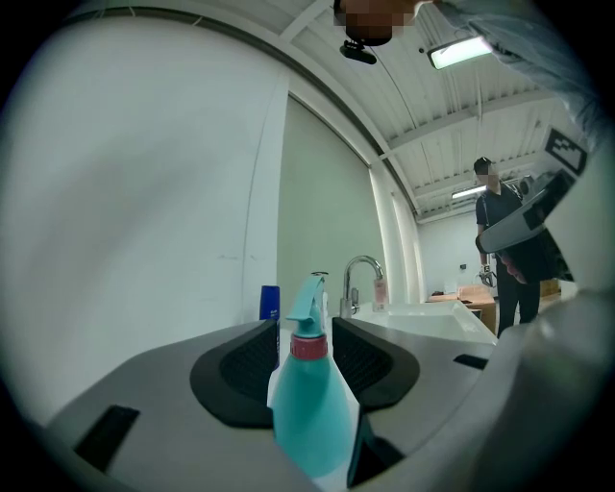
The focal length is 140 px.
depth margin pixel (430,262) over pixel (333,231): 2570 mm
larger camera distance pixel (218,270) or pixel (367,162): pixel (367,162)
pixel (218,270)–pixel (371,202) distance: 1744 mm
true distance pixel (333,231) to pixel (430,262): 4355 mm
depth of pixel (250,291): 335 mm
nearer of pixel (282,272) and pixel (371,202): pixel (282,272)
